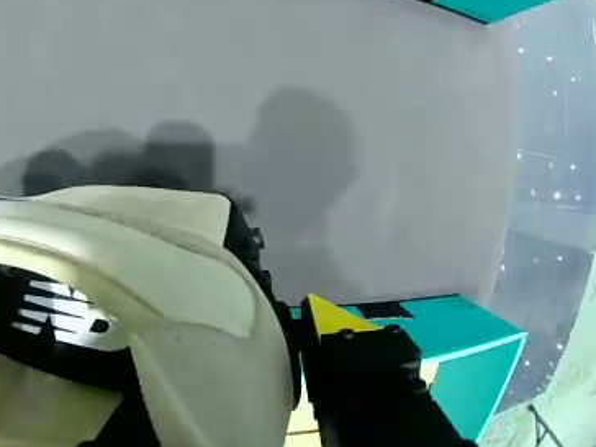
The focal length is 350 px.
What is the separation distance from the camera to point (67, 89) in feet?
0.967

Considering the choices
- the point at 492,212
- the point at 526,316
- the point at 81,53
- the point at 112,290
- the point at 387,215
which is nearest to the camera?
the point at 112,290

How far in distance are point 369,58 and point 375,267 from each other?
0.821ft

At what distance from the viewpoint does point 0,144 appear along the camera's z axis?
28.5 centimetres

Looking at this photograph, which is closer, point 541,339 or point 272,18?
point 272,18

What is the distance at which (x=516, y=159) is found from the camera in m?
0.443

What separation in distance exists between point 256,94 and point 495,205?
367 mm

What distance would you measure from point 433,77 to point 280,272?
302 mm

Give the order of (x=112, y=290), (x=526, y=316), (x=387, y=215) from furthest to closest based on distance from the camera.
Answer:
(x=526, y=316) > (x=387, y=215) > (x=112, y=290)

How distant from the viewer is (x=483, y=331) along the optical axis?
1.123ft

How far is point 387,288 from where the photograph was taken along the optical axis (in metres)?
0.430

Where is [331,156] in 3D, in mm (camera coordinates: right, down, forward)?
(37, -74, 377)

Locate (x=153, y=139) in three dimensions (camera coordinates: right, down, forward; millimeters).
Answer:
(-151, -84, 331)

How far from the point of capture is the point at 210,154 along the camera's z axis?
347mm

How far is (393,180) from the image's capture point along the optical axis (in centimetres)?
40.0

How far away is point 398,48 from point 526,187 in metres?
0.300

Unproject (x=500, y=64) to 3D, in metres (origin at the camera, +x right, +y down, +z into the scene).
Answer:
(0.302, -0.218, 0.406)

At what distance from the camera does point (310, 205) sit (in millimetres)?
383

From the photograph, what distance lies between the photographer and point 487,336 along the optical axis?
330 millimetres

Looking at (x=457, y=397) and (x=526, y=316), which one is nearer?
(x=457, y=397)

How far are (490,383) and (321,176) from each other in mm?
350

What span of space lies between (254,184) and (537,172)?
447 millimetres

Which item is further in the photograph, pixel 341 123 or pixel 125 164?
pixel 341 123
